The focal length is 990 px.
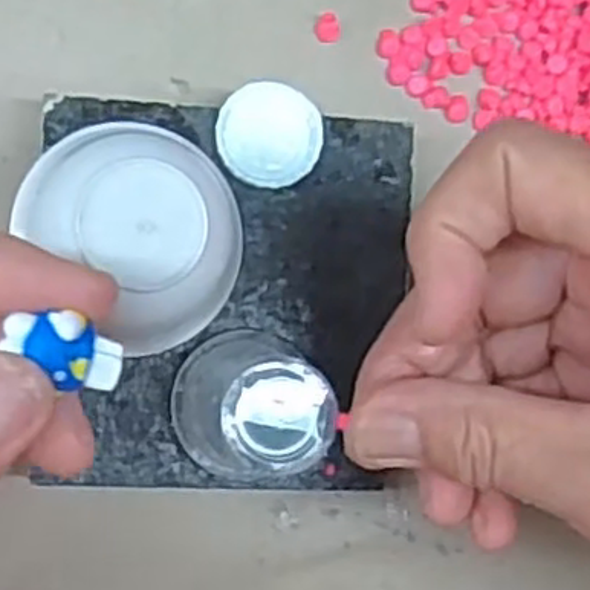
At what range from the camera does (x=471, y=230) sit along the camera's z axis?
200 mm

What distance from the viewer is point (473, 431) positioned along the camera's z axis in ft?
0.664

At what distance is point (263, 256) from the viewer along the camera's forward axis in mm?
259

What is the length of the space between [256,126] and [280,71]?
0.030 m

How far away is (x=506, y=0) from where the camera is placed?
0.973ft

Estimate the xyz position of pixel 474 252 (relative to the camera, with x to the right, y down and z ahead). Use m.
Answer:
(0.035, -0.008, 0.201)

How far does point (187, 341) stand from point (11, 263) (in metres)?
0.090

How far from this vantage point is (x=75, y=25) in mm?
264

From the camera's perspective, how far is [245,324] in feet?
0.839

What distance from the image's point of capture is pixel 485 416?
0.665ft

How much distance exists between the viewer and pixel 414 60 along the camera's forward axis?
0.288 meters

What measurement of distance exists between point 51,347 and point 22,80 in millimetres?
119

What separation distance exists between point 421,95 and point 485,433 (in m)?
0.121

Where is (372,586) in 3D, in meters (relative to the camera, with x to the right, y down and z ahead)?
(0.022, 0.083, 0.282)

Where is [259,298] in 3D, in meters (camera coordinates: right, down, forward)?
(-0.010, 0.001, 0.258)

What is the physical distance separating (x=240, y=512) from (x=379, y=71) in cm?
13.0

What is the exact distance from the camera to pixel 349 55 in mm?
285
